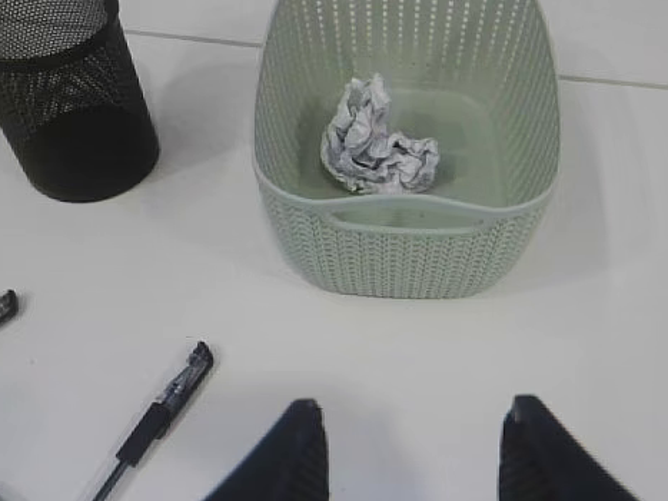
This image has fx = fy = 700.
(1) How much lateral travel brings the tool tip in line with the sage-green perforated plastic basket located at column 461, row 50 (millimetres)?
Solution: right 42 mm
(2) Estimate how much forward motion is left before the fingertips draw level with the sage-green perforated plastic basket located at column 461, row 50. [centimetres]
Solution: 39.3 cm
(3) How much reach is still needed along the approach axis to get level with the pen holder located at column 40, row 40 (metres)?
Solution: 0.338 m
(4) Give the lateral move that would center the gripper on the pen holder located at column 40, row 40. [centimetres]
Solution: left 21.0 cm
